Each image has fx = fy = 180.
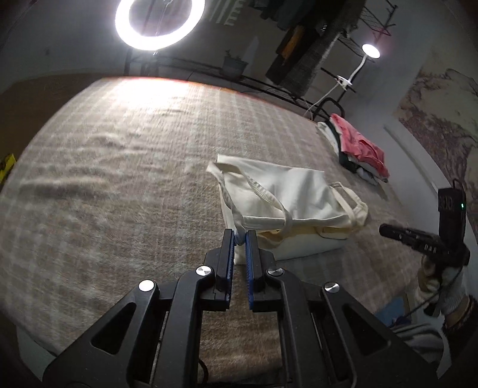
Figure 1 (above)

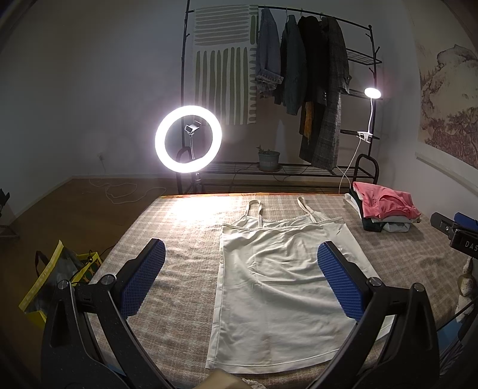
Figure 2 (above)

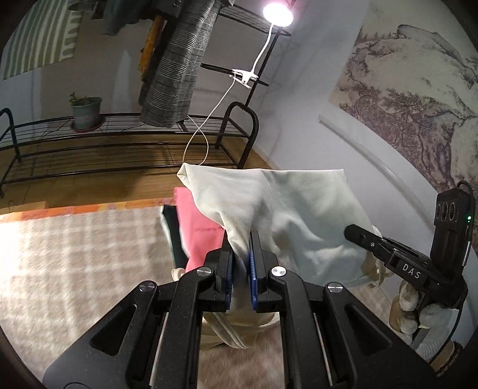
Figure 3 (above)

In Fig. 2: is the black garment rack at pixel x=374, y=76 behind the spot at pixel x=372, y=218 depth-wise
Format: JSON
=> {"estimate": true}
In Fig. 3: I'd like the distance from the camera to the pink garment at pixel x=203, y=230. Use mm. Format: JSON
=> {"estimate_mm": 222}
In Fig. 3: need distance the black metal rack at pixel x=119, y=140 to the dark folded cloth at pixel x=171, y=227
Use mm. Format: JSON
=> {"estimate_mm": 971}
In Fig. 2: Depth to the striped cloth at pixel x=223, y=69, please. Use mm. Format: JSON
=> {"estimate_mm": 1015}
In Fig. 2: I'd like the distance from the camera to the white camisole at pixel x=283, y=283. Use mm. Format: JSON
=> {"estimate_mm": 333}
